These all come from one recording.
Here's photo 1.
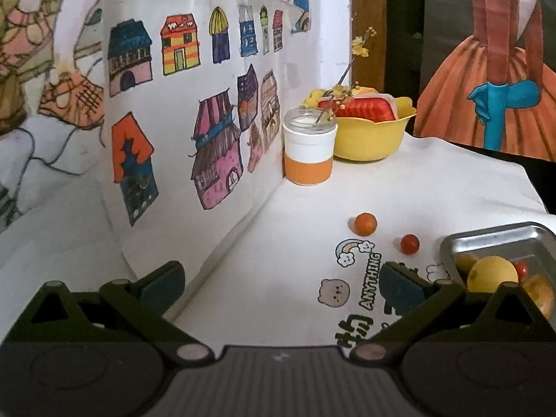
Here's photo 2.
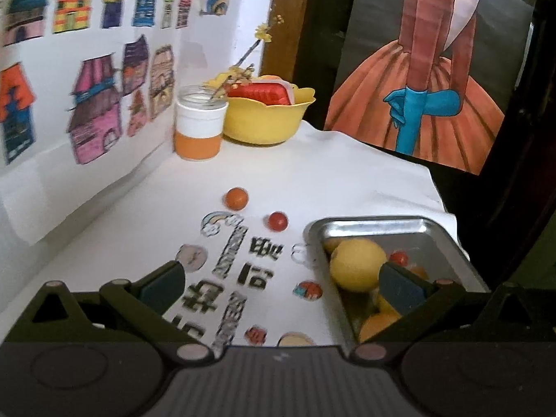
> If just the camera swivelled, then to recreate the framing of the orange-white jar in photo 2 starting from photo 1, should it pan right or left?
Right.
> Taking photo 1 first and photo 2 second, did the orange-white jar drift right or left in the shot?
Left.
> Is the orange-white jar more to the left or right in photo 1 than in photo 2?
Right.
